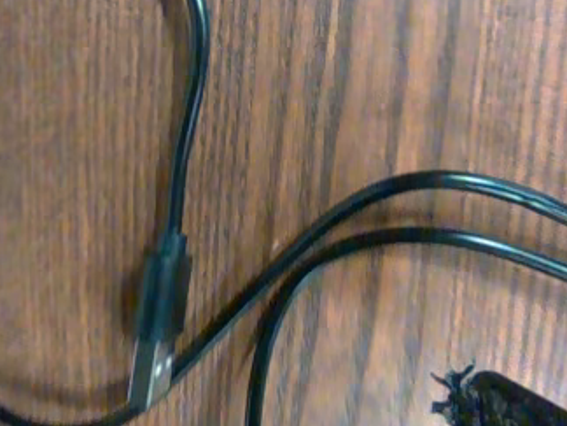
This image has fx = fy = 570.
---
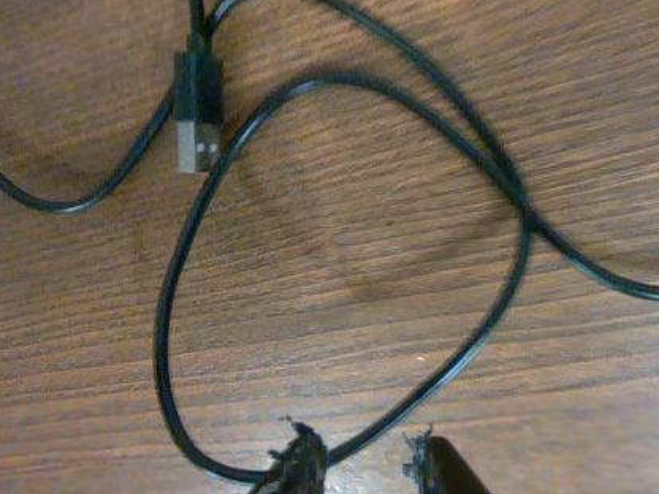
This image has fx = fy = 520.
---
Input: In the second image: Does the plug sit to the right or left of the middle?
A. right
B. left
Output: B
